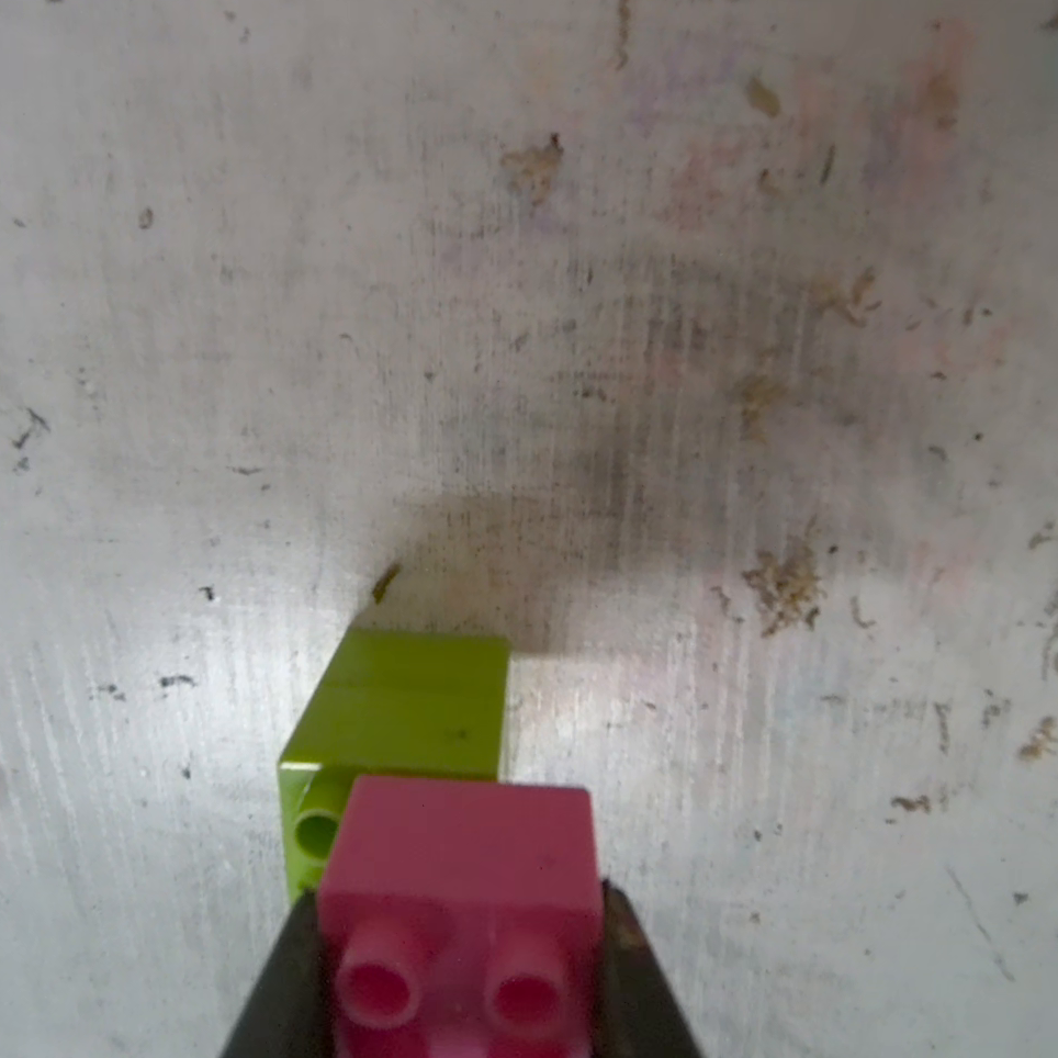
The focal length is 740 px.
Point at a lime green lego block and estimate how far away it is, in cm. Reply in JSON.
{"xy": [404, 712], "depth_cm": 12.1}
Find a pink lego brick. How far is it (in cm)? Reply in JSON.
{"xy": [462, 904], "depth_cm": 8.2}
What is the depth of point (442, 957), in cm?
8.3
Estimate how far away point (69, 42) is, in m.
0.12
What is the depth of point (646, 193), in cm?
11.6
